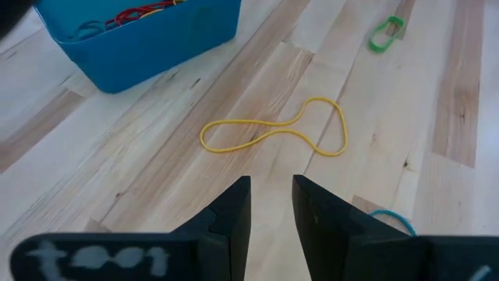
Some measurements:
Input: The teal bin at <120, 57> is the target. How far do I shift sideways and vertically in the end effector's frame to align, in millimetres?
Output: Left: 127 mm, up: 51 mm.
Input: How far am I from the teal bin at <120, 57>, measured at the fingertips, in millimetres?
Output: 194 mm.
